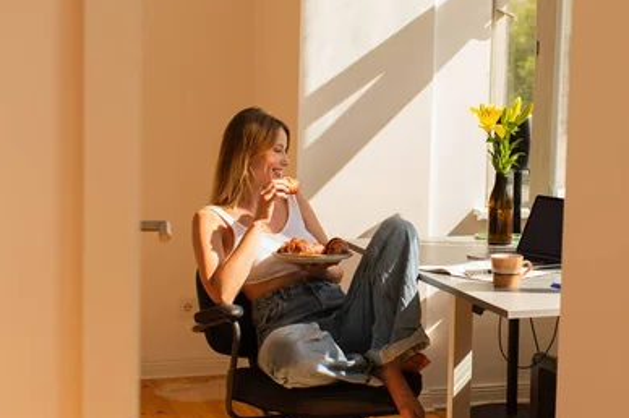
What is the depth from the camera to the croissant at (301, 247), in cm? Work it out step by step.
Edges: (279, 247), (324, 251)
True span parallel to the image plane ≈ 13.4 cm
Span in the image = √((324 − 279)² + (251 − 247)²) = 45 px
Focal length ≈ 1170 px
Depth = focal length × true span ÷ span in the image = 1170 × 13.4 ÷ 45 = 348.4 cm
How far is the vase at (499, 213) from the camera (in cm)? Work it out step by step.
Edges: (500, 172), (499, 245)
True span parallel to the image plane ≈ 26.8 cm
Span in the image = √((500 − 499)² + (245 − 172)²) = 73 px
Depth = focal length × true span ÷ span in the image = 1170 × 26.8 ÷ 73 = 429.5 cm
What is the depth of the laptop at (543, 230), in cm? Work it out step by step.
Edges: (544, 195), (536, 265)
True span parallel to the image plane ≈ 24.5 cm
Span in the image = √((544 − 536)² + (265 − 195)²) = 70 px
Depth = focal length × true span ÷ span in the image = 1170 × 24.5 ÷ 70 = 409.5 cm
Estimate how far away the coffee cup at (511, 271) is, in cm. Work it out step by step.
Edges: (491, 267), (533, 267)
True span parallel to the image plane ≈ 12.5 cm
Span in the image = 533 − 491 = 42 px
Depth = focal length × true span ÷ span in the image = 1170 × 12.5 ÷ 42 = 348.2 cm
